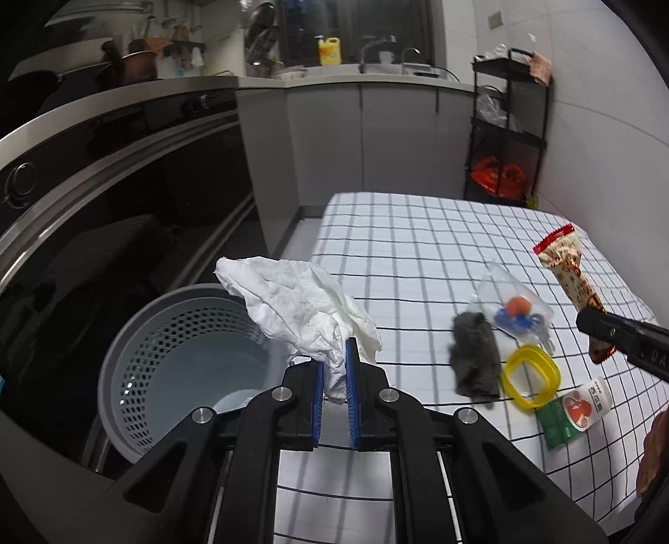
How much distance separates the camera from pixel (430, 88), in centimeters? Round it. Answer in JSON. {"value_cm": 86}
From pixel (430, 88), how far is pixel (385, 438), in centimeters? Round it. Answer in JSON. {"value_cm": 128}
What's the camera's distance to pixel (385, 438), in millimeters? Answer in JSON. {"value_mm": 62}
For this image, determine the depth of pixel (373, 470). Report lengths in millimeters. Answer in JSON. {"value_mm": 172}
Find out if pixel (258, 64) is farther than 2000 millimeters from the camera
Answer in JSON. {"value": false}
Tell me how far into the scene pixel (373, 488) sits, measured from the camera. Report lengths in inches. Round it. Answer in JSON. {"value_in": 6}
